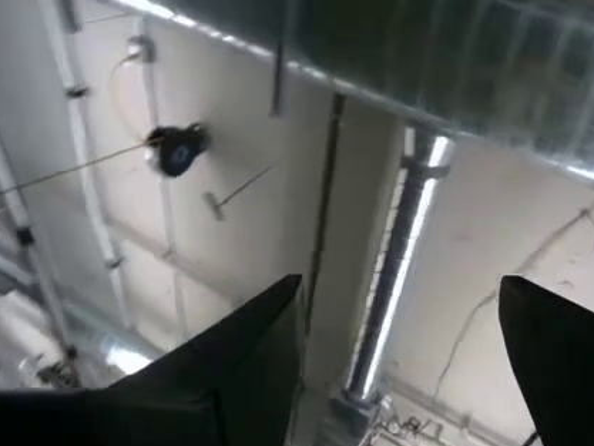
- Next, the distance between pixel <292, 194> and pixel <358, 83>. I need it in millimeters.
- Close to 1284 millimeters.
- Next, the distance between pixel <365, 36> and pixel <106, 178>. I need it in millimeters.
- Close to 2792 millimeters.
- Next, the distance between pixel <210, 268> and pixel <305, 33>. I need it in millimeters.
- Close to 2535 millimeters.
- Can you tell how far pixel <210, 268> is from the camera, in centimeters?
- The depth is 368.1 centimeters.
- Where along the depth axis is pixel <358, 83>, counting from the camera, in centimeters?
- Around 144.9 centimeters.
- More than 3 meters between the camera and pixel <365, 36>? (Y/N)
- N.
